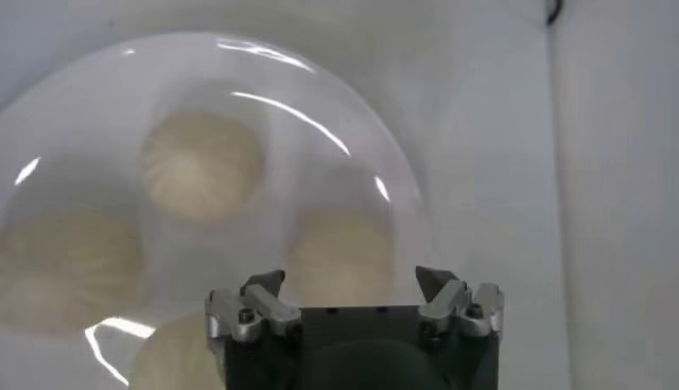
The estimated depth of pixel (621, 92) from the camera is 28.6 cm.
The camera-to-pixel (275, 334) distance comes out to 14.9 cm.
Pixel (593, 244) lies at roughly 31.6 cm from the camera.
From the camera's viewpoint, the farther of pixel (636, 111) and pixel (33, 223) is pixel (636, 111).
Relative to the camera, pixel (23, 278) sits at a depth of 22.4 cm.
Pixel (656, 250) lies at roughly 26.2 cm from the camera.
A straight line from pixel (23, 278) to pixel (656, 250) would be 44.6 cm long.
